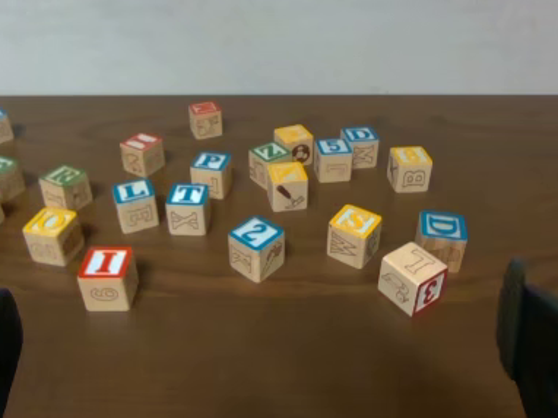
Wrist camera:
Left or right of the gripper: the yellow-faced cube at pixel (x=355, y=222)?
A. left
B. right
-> B
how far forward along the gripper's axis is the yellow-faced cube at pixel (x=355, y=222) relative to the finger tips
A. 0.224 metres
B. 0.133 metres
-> A
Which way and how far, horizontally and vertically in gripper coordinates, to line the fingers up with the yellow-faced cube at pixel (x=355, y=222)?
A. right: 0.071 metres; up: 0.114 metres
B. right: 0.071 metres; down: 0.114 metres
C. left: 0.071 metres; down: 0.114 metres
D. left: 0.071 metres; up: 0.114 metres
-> B
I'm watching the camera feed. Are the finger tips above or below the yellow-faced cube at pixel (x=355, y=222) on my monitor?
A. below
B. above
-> A
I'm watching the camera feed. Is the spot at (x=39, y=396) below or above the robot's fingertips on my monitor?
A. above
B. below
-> B
